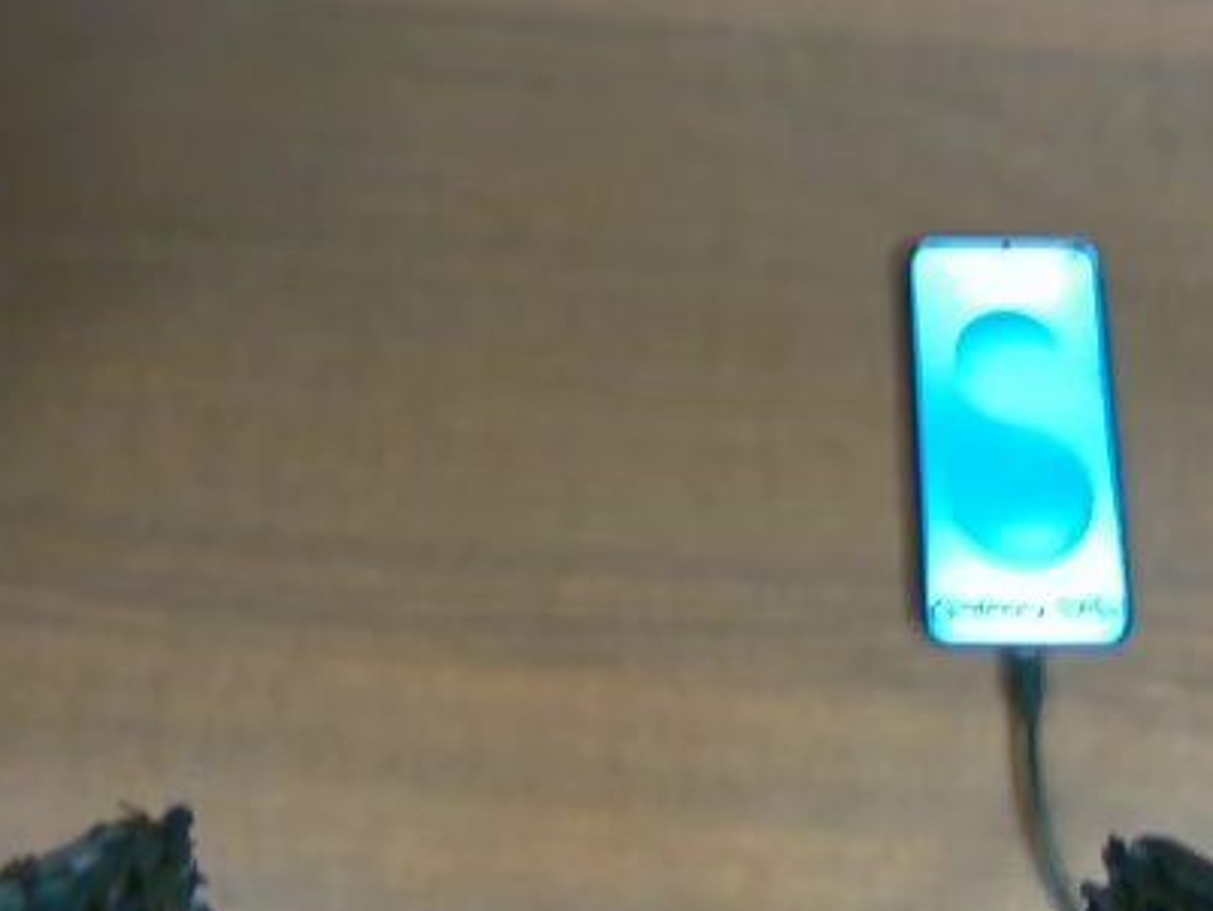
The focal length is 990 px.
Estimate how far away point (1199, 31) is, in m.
0.418
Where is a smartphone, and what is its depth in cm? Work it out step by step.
Location: (1020, 516)
Edge pixels: (1009, 236), (1029, 645)
Apparent size = √((1029 − 1009)² + (645 − 236)²) = 409 px
Actual size ≈ 15.9 cm
Depth = focal length × actual size / apparent size = 990 × 15.9 / 409 = 38.5 cm
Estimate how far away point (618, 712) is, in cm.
35.4
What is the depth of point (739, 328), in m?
0.385
